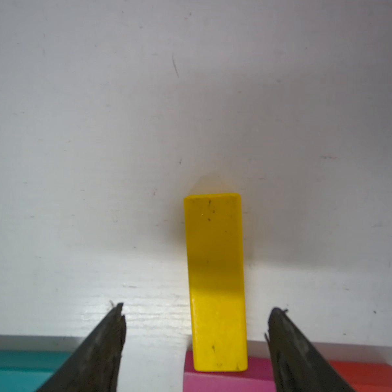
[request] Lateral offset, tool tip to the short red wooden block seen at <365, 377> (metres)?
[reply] Right: 0.093 metres.
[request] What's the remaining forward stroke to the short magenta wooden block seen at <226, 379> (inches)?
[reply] Around 0.2 inches.
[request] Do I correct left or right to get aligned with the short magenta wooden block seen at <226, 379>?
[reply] Right.
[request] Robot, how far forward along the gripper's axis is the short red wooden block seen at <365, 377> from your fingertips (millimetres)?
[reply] Around 6 millimetres.
